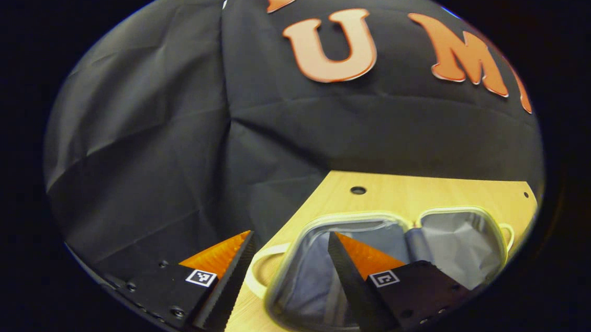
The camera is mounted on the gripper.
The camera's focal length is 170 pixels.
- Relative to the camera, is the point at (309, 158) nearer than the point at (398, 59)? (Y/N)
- N
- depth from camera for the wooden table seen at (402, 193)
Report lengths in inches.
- 17.6 inches
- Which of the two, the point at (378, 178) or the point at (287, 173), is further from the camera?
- the point at (287, 173)
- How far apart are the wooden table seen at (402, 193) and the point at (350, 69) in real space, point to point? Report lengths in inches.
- 17.7 inches
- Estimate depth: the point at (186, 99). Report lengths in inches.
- 20.7 inches
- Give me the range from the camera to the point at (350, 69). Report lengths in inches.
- 14.8 inches
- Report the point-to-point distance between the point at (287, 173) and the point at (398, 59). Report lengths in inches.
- 25.5 inches
